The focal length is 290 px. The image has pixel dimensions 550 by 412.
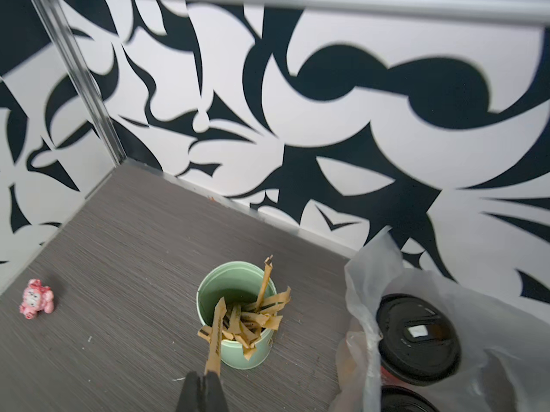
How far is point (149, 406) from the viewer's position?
1.371 feet

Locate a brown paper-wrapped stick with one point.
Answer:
(214,340)

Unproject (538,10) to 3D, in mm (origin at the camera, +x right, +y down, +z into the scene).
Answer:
(203, -145, 300)

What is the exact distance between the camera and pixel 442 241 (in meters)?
0.54

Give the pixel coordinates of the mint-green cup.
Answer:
(238, 358)

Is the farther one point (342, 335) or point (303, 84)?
point (342, 335)

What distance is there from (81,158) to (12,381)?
48.0 cm

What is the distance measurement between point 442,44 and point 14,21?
66.0 cm

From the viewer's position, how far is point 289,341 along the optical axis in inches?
19.65

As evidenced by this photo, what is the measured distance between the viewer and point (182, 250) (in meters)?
0.58

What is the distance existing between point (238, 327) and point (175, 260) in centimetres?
29.5

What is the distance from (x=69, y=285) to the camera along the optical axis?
516 millimetres

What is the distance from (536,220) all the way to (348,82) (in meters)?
0.28

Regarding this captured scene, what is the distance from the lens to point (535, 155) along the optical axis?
399 millimetres

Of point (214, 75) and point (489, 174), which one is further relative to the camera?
point (214, 75)

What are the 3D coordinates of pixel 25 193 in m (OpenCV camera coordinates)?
(-0.561, -0.029, 0.548)

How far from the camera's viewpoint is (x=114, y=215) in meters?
0.62

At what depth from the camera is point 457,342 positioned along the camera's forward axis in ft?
1.11

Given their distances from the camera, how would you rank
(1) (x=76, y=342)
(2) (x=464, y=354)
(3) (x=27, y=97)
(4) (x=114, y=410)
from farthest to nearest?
(3) (x=27, y=97) → (1) (x=76, y=342) → (4) (x=114, y=410) → (2) (x=464, y=354)
